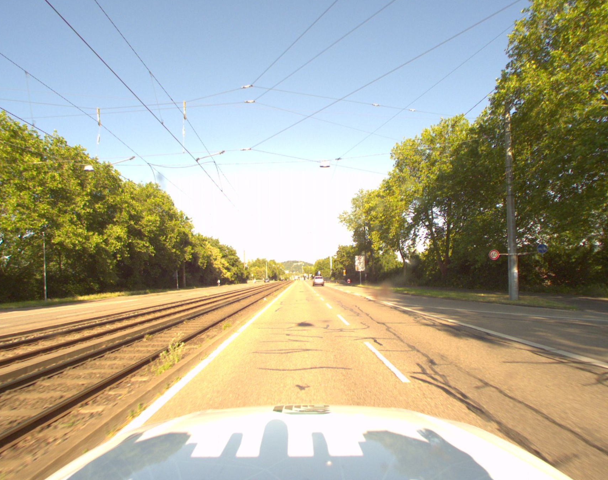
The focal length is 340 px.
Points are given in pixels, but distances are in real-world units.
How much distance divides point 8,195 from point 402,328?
1339 inches

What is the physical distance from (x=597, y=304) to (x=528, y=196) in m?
7.36

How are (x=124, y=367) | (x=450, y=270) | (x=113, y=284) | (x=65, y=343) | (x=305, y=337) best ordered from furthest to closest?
1. (x=113, y=284)
2. (x=450, y=270)
3. (x=65, y=343)
4. (x=305, y=337)
5. (x=124, y=367)

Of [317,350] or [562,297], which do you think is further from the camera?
[562,297]

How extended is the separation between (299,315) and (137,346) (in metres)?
6.81

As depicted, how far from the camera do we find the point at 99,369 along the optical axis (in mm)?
6329

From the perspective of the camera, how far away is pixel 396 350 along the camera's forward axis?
691cm

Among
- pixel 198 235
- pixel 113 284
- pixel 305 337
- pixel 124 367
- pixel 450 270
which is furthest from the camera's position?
pixel 198 235

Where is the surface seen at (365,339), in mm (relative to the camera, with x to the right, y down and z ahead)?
(1485, 2398, 8184)

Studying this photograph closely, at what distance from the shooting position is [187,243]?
7230cm

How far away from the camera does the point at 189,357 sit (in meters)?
5.89

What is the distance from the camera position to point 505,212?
999 inches

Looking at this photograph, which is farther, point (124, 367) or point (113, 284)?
point (113, 284)

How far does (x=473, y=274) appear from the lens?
1371 inches

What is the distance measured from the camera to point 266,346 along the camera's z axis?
24.5ft

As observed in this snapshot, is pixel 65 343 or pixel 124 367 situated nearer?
pixel 124 367

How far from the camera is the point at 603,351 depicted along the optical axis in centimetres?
661

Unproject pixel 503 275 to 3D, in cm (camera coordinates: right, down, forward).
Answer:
(1747, 313, 3046)

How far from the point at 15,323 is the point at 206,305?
30.8ft

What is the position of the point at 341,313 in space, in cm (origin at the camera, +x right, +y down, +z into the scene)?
(158, 309, 1427)

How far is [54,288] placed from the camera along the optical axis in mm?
38278

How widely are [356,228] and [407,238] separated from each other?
930 inches

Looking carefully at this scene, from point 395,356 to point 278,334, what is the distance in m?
3.66
